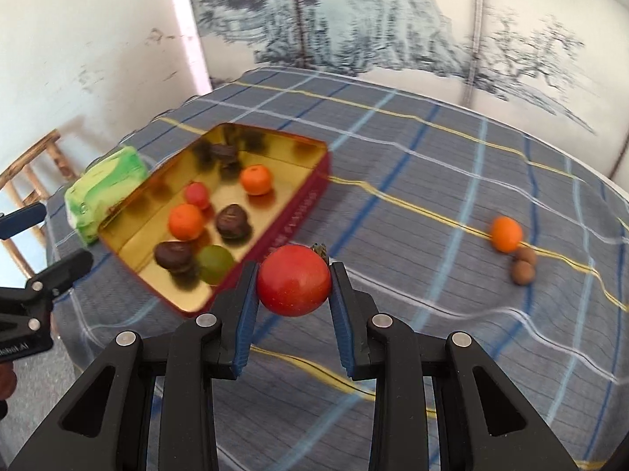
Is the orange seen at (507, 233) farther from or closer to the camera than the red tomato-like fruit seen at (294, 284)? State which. farther
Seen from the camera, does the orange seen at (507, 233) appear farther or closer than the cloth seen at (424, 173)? closer
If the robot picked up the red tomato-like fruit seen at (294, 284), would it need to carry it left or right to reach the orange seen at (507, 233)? right
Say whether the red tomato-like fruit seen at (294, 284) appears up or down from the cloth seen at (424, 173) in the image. down
